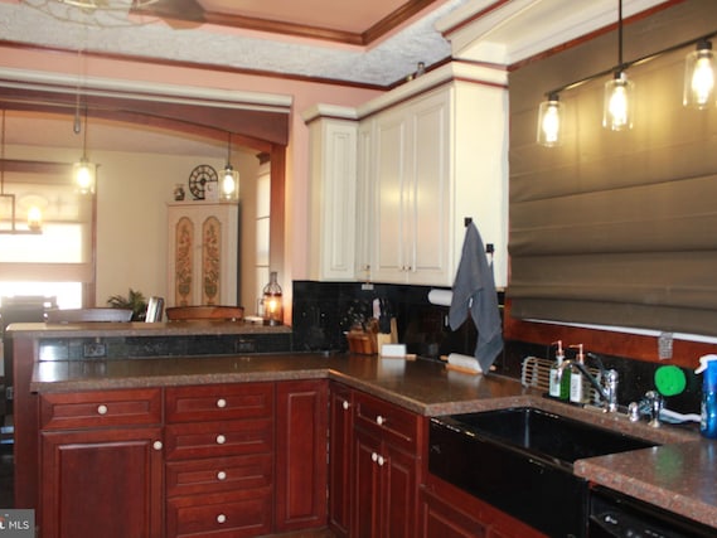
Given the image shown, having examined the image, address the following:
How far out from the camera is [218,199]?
719cm

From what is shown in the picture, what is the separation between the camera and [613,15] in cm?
259

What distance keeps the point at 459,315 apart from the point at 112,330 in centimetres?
186

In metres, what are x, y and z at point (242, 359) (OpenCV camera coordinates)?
(-0.64, 0.50, 3.70)

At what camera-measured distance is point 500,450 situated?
2174 mm

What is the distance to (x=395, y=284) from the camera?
12.6 feet

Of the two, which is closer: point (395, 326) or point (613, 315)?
point (613, 315)

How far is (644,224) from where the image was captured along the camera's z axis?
2.39 m

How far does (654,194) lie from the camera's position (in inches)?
92.8

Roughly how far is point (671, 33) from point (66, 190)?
22.0 feet

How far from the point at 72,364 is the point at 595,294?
8.33 feet

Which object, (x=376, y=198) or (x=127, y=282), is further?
(x=127, y=282)

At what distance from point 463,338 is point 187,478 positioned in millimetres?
1529

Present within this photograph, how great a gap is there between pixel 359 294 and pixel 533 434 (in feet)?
5.54

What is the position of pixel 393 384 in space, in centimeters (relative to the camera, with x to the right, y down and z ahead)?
(16, 51, 297)

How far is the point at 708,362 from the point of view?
2.12 m

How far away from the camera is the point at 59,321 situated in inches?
156

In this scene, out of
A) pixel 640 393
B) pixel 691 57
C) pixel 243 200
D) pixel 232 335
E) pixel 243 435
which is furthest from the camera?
pixel 243 200

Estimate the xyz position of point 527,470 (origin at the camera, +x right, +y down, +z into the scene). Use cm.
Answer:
(51, 61, 205)

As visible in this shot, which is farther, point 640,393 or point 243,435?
point 243,435

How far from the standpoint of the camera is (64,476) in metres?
2.93

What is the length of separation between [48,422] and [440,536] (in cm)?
174

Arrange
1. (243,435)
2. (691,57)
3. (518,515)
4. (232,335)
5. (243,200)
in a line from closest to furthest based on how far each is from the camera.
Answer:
1. (691,57)
2. (518,515)
3. (243,435)
4. (232,335)
5. (243,200)
